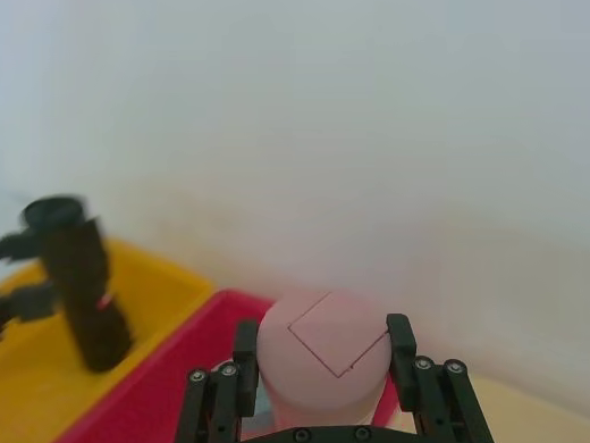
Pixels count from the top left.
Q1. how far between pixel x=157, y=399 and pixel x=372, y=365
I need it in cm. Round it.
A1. 21

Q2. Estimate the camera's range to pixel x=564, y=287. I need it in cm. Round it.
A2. 30

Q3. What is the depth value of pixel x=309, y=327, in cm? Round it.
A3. 16

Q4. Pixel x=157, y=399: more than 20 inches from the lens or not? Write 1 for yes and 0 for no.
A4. 0

